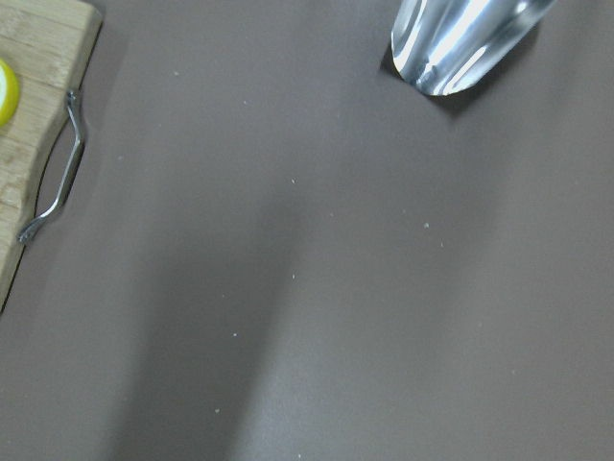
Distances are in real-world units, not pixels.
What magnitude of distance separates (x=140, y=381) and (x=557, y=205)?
33.1cm

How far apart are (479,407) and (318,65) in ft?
0.906

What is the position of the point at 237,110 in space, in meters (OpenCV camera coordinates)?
(-0.053, -0.088, 0.330)

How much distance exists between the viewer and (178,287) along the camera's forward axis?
1.071ft

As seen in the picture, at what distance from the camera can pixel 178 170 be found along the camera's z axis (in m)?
0.329

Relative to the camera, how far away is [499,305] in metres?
0.322

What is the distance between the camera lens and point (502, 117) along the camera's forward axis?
327mm

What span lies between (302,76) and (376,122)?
65 mm

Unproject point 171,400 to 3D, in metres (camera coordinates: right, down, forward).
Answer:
(-0.100, 0.125, 0.324)

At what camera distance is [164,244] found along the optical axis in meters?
0.328

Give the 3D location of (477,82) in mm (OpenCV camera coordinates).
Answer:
(125, -109, 328)

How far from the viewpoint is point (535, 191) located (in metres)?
0.324

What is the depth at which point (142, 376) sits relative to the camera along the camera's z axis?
0.325 m

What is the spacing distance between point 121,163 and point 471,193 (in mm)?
260

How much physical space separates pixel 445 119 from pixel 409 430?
22.8 cm

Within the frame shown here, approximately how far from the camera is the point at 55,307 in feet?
1.074

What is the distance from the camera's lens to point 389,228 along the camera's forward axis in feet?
1.068

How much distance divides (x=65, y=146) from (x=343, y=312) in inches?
9.48
